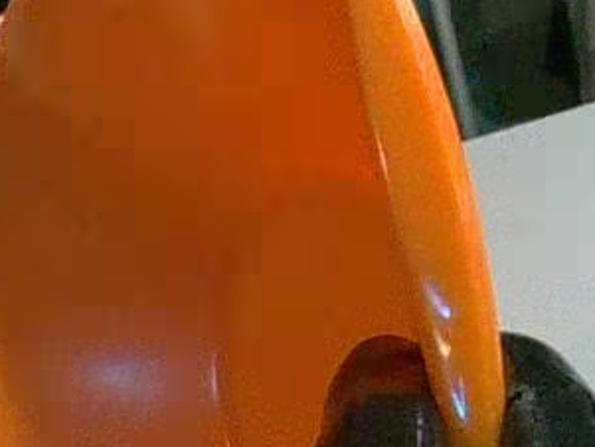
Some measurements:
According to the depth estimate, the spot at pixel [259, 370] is 18.1 cm from the camera.
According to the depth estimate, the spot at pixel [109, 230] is 20.3 cm from the camera.
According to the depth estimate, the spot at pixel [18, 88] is 20.2 cm from the camera.
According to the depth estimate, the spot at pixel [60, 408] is 21.2 cm from the camera.
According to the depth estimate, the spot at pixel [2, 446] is 21.2 cm from the camera.
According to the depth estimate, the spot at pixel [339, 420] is 7.0 cm from the camera.
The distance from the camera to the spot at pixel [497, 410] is 6.9 cm.
